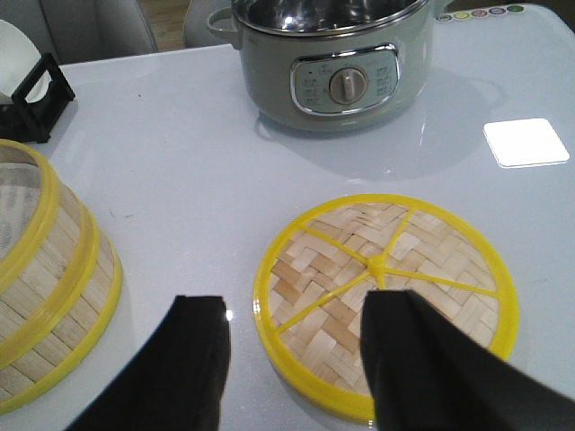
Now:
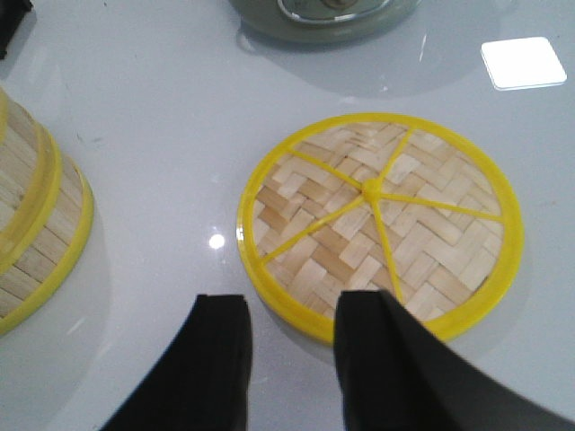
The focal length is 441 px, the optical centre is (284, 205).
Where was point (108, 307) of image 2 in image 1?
hidden
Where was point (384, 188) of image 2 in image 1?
[387, 263]
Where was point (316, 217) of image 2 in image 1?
[326, 290]
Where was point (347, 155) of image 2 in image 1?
[354, 233]
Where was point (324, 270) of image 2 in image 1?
[334, 341]
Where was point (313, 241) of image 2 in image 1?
[323, 313]
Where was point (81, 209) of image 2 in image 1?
[112, 280]
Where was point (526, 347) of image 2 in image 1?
hidden
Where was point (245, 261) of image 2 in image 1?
[261, 331]
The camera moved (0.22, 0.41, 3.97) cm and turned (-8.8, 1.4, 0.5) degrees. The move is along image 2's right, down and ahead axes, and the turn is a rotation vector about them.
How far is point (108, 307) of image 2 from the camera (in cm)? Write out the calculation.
In image 1: hidden, so can't triangulate
Estimated depth ≈ 35.6 cm
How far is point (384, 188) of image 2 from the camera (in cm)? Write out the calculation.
In image 1: (387, 263)
Lens distortion: small
Corrected for the turn = (387, 263) rotated by (8.8, -1.4, -0.5) degrees = (375, 194)
Disparity in x = 375 - 384 = -9 px, too small to triangulate
Estimated depth ≈ 33.8 cm
